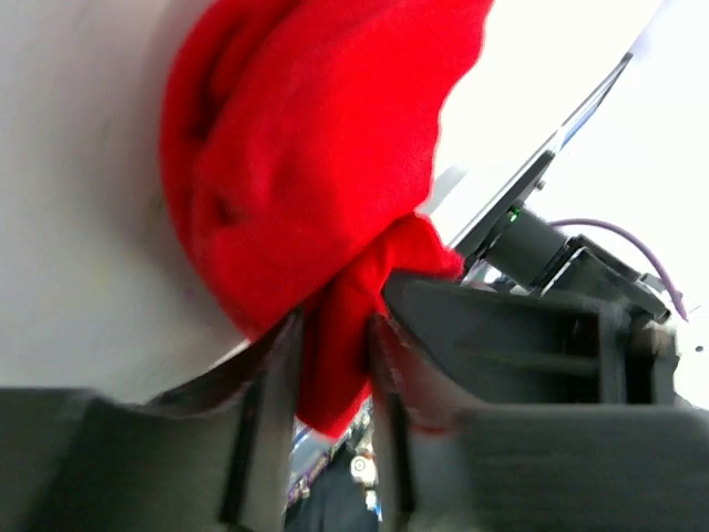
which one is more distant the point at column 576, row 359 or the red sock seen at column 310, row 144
point at column 576, row 359
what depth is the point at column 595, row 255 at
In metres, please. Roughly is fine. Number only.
0.37
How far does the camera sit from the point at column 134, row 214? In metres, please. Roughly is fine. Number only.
0.07
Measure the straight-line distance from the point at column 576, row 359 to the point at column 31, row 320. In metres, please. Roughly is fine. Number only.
0.16
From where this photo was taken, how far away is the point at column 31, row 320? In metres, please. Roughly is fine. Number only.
0.07
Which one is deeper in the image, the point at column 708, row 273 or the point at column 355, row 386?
point at column 708, row 273
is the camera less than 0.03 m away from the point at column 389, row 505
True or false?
false
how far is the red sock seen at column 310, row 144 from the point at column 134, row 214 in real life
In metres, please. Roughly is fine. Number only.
0.04
